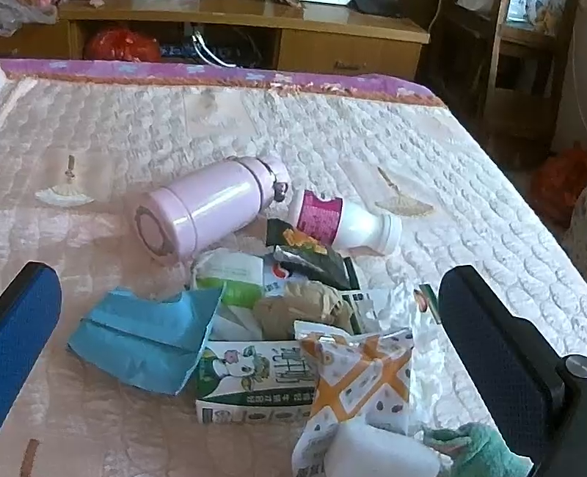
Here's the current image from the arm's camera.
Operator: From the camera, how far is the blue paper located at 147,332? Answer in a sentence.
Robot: The distance from the camera to the blue paper located at 147,332 comes out to 287 millimetres.
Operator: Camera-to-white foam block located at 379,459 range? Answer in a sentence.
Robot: Measured from the camera, the white foam block located at 379,459 is 223 millimetres away.
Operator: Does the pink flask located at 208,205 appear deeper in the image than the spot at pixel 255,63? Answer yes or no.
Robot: No.
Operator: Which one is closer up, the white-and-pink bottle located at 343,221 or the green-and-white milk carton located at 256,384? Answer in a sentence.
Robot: The white-and-pink bottle located at 343,221 and the green-and-white milk carton located at 256,384 differ in depth, and the closer of them is the green-and-white milk carton.
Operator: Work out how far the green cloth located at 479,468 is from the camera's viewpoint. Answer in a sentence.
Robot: The depth of the green cloth located at 479,468 is 230 millimetres.
